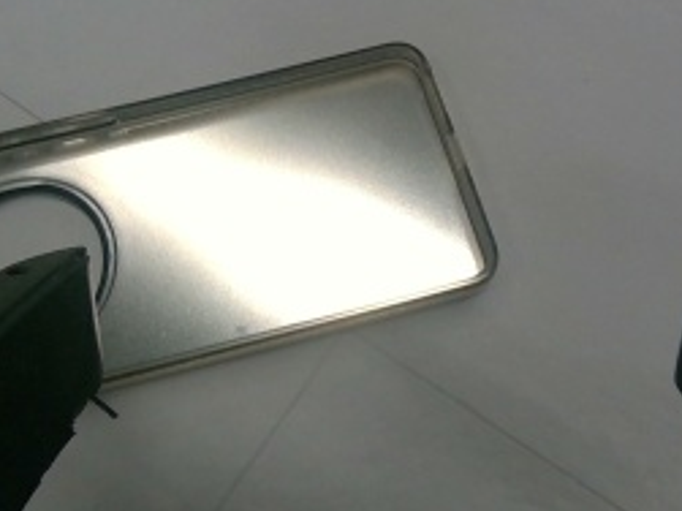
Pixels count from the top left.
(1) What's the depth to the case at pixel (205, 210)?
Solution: 172 millimeters
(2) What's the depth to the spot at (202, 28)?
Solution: 193 millimeters
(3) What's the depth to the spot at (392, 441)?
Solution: 152 millimeters
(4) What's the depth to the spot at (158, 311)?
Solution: 164 millimeters
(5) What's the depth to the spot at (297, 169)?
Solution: 176 millimeters
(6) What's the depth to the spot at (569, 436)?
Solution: 151 millimeters
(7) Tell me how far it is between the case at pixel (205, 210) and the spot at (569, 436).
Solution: 116 millimeters
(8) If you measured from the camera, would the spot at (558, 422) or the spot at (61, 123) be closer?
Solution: the spot at (558, 422)
